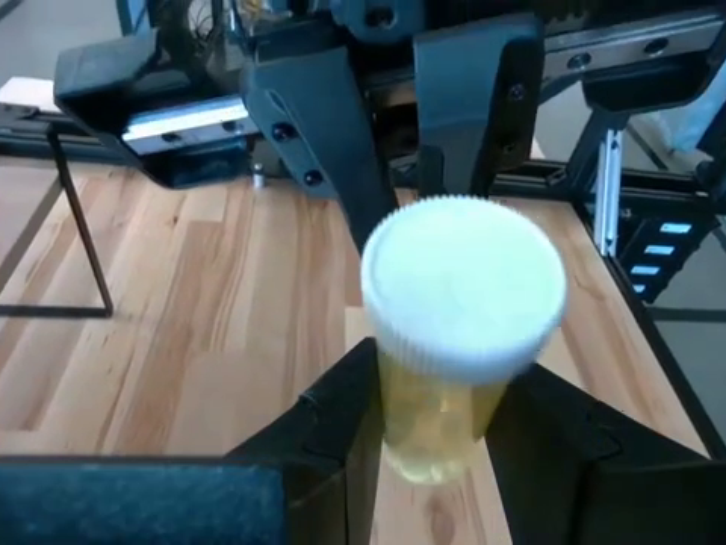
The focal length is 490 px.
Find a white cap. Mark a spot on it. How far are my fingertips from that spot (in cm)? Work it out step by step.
Where the fingertips would meet: pixel (440, 362), depth: about 11.0 cm
White cap: pixel (463, 277), depth: about 7.0 cm
Ahead = object depth - fingertip depth = 7.0 - 11.0 = -4.0 cm
Right of the fingertips: about 0.0 cm
Down from the fingertips: about -1.9 cm
Distance = sqrt(ahead^2 + right^2 + down^2) = sqrt((-4.0)^2 + 0.0^2 + (-1.9)^2) = 4.4 cm
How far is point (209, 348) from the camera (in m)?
0.417
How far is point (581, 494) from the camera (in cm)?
6.1
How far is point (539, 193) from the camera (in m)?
0.661
